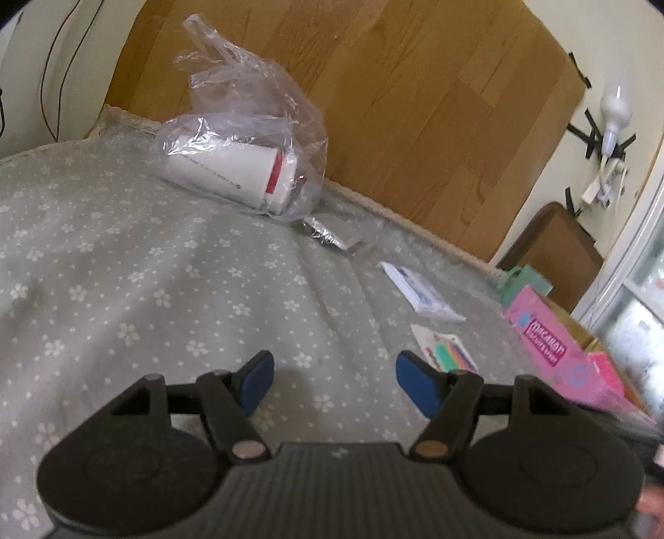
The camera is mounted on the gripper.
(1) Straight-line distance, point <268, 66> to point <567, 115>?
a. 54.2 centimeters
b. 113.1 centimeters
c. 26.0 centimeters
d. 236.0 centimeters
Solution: a. 54.2 centimeters
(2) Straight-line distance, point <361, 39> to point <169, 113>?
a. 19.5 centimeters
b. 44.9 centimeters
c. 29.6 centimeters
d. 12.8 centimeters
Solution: c. 29.6 centimeters
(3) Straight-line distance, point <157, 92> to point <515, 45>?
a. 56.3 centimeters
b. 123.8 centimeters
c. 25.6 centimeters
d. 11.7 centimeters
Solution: a. 56.3 centimeters
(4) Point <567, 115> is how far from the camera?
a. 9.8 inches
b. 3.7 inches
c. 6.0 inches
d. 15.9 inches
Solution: d. 15.9 inches
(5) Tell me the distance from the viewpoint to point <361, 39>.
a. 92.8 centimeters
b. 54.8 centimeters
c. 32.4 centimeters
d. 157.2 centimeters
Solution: c. 32.4 centimeters
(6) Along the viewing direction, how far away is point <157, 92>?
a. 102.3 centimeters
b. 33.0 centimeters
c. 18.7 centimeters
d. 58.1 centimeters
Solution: b. 33.0 centimeters
